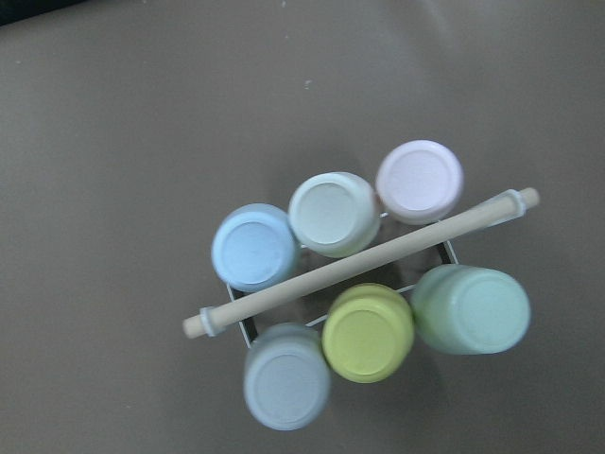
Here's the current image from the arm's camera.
Query: How far is the surface at 48,316 away from the surface at 494,418 in inches? Answer in a sentence.
Result: A straight line from the surface at 48,316 to the surface at 494,418 would be 18.5 in long.
Query: How much distance separates the camera from the surface at 17,67 in inches? Answer in a sentence.
Result: The surface at 17,67 sits 19.8 in from the camera.
Query: How far is the surface at 541,401 from where the picture was taken in inches? Answer in a sentence.
Result: The surface at 541,401 has a depth from the camera of 17.8 in.
Query: Tell me how far into the scene the surface at 496,38 sits, measured from the camera. Measure in inches. Answer in a sentence.
Result: The distance between the lens and the surface at 496,38 is 21.1 in.
Query: please estimate depth for the surface at 429,383
Measure in inches. Answer in a sentence.
Result: The distance from the camera to the surface at 429,383 is 17.8 in.
Query: I want the depth gap: how far behind the surface at 48,316 is the surface at 572,102 in inches? Answer in a sentence.
Result: The depth of the surface at 572,102 exceeds that of the surface at 48,316 by 2.7 in.
Query: what depth is the surface at 494,418 at
Measure in inches. Answer in a sentence.
Result: The distance between the camera and the surface at 494,418 comes out to 17.6 in.
